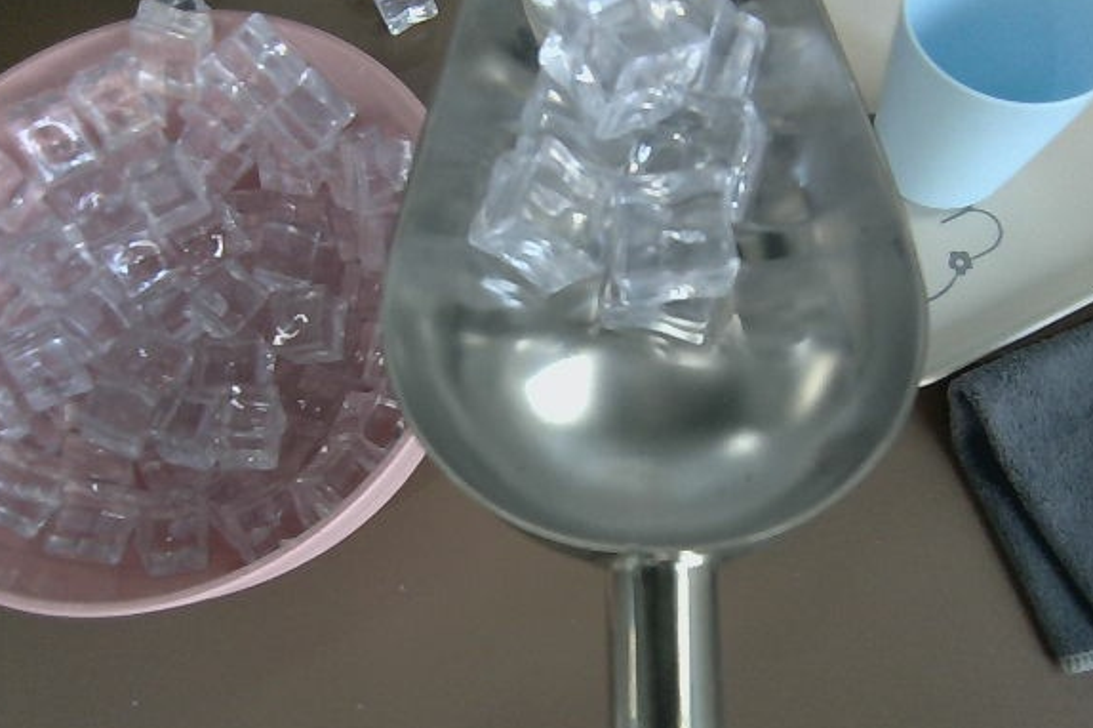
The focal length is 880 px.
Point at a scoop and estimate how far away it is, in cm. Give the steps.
Pixel: (655, 458)
Edge pixels: (404, 405), (907, 405)
Span in the image = 907 - 404 = 503 px
Physical span ≈ 9.3 cm
Distance = focal length × physical span / span in the image = 880 × 9.3 / 503 = 16.3 cm
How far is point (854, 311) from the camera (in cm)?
17.0
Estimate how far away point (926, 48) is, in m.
0.334
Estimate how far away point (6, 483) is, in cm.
29.4
